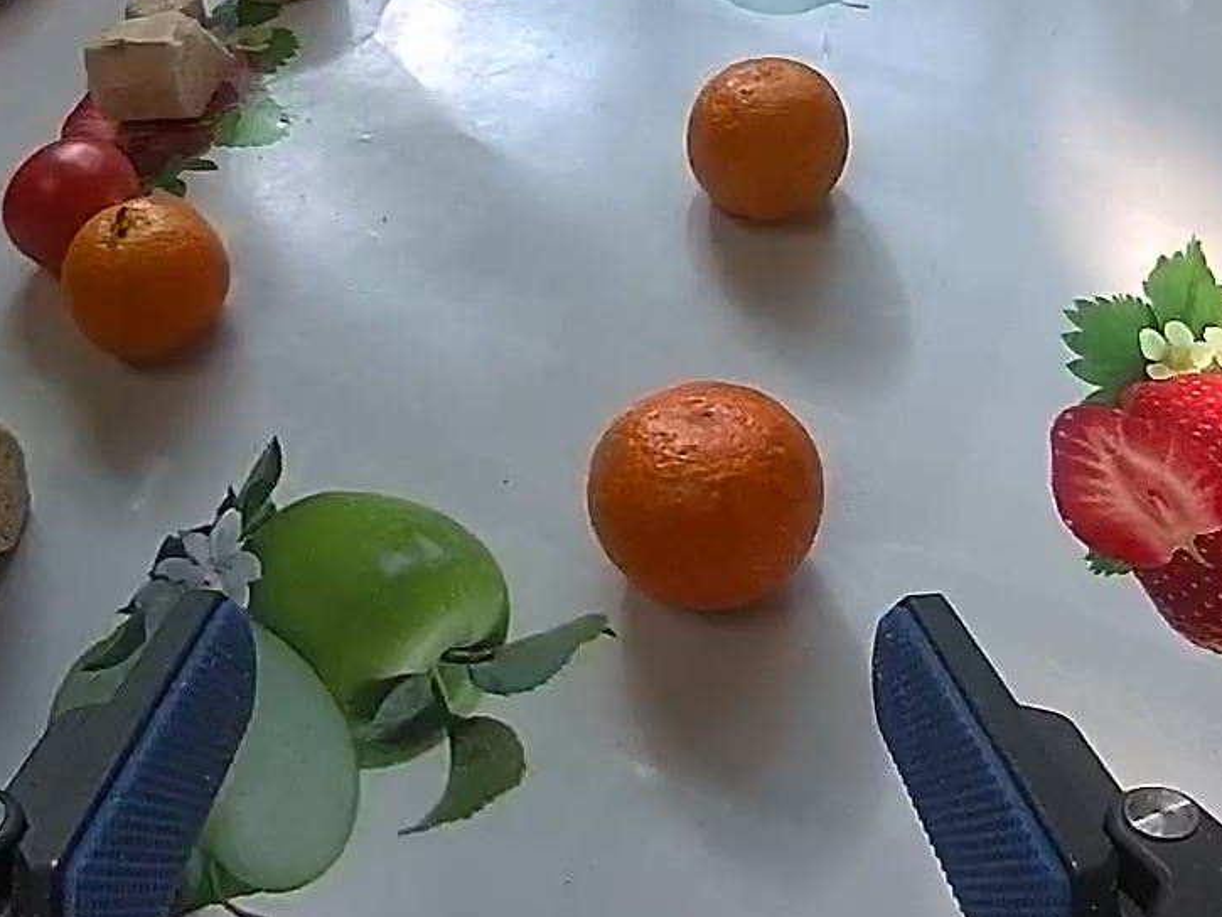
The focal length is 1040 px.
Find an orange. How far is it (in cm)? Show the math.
Pixel: (705, 484)
Edge pixels: (587, 495), (821, 495)
Apparent span = 821 - 587 = 234 px
Real span ~ 3.6 cm
Distance = focal length * real span / apparent span = 1040 * 3.6 / 234 = 16.0 cm
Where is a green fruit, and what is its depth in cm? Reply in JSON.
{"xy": [368, 584], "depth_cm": 17.5}
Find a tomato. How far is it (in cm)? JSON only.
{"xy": [69, 181], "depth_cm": 21.9}
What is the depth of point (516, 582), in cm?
17.3
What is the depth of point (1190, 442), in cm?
17.2
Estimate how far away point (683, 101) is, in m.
0.252
